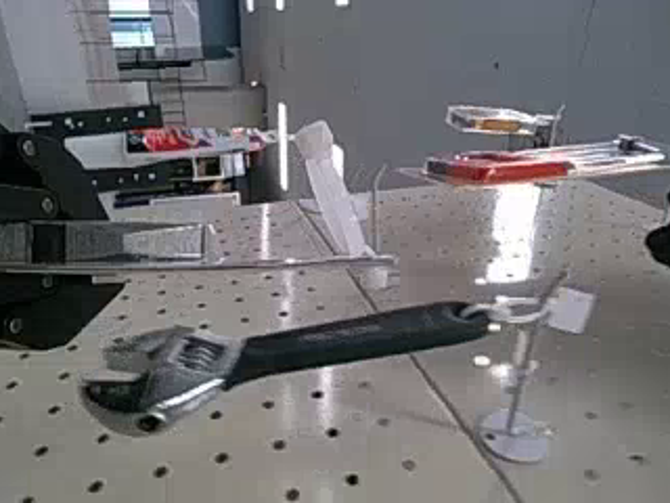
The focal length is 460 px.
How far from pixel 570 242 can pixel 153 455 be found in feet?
1.39

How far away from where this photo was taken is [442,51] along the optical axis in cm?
245.8

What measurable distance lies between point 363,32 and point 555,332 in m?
3.41

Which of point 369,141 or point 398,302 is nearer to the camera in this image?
point 398,302

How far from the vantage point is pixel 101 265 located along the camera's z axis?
4.40 inches

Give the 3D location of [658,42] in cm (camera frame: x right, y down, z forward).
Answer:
(96.9, -62.9, 141.2)

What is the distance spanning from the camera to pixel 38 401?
9.75 inches

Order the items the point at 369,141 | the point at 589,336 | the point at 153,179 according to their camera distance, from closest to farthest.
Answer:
the point at 589,336 → the point at 369,141 → the point at 153,179

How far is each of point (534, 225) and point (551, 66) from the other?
5.240ft

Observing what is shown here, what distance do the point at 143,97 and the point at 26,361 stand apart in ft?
21.38

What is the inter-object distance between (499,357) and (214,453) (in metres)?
0.19

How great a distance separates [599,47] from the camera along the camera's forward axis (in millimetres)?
1595

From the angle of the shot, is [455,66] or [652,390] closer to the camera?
[652,390]

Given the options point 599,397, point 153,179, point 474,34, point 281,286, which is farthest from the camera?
point 153,179

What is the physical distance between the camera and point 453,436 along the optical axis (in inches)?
9.39

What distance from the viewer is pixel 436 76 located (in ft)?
8.35

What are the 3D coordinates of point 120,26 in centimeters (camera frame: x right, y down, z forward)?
(-271.4, -285.5, 555.4)

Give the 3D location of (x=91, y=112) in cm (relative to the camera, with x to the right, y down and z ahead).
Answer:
(-217.8, -124.8, 391.0)

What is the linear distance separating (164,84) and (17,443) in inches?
265.72

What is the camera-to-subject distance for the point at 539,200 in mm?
584

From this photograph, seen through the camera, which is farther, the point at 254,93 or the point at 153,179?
the point at 254,93

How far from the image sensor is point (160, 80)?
607.6 cm

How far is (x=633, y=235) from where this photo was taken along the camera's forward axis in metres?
0.48
